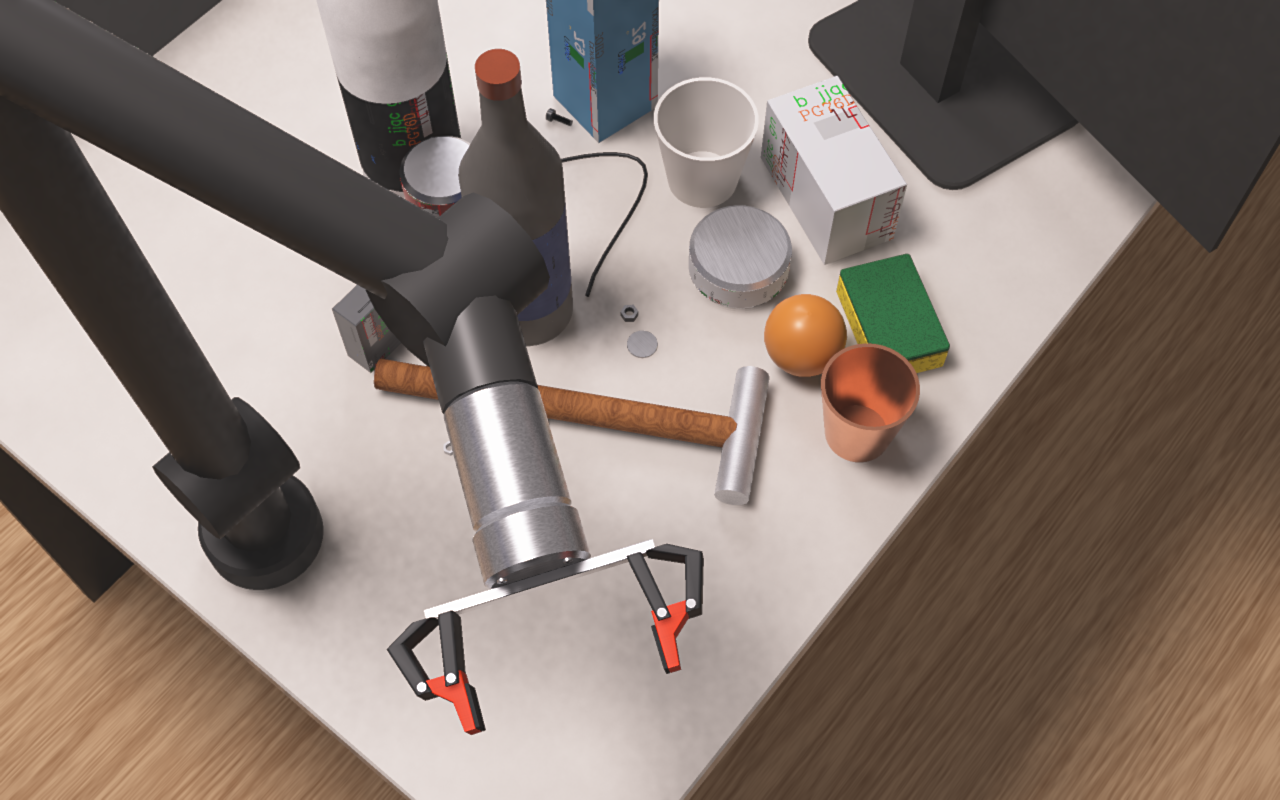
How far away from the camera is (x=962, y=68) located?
1.321 metres

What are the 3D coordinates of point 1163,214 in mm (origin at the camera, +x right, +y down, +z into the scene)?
(738, -261, 2127)

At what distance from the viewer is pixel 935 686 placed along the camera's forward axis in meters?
1.804

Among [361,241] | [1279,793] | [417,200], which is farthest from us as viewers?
[1279,793]

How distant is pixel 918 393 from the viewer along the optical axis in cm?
113.0

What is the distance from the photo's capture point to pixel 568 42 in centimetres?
126.4

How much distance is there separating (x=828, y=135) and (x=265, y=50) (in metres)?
0.531

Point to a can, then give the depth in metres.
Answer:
(739,256), 1.239 metres

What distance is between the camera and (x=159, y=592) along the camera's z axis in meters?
1.861

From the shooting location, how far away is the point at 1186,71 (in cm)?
108.6

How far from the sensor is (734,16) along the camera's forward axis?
1407mm

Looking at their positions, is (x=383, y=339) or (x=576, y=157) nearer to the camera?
(x=383, y=339)

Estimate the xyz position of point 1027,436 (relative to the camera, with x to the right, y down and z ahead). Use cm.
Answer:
(50.4, 4.7, 196.2)

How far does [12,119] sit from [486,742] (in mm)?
551

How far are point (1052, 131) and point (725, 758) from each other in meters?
0.829

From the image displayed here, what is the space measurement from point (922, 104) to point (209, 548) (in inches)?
28.30

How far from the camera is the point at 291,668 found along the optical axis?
3.643 ft

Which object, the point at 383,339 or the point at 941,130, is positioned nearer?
the point at 383,339

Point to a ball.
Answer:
(804, 334)
